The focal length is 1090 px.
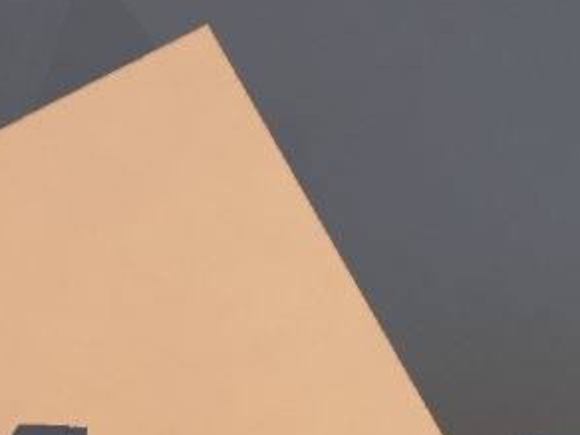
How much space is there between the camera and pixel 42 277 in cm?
24.2

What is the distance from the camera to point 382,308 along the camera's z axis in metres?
0.309

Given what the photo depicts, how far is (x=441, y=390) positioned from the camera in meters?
0.310

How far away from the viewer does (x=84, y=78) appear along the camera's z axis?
299 mm

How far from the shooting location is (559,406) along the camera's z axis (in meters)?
0.317

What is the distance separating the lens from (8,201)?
242 millimetres

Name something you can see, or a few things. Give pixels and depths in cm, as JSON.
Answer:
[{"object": "box", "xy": [183, 386], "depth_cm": 24.6}]

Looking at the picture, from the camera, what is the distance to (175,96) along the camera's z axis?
0.834ft

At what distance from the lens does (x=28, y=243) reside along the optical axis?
24.2 centimetres
